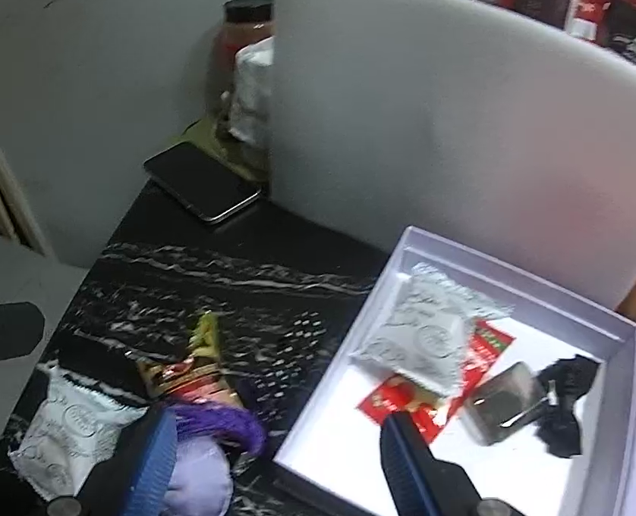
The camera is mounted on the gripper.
depth from camera for the spot at (454, 274)
Answer in cm. Answer: 38.9 centimeters
What is the distance between the spot at (111, 387) and the spot at (99, 4), measured point to point? Answer in cm. Answer: 47.4 centimeters
So which is further, the spot at (99, 4) or the spot at (602, 424)? Answer: the spot at (99, 4)
